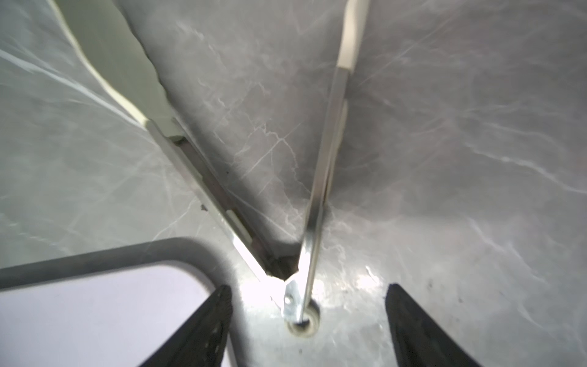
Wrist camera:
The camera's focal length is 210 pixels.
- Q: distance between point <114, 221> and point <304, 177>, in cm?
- approx. 13.9 cm
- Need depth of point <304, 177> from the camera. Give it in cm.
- approx. 13.2 cm
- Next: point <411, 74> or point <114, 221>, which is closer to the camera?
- point <411, 74>
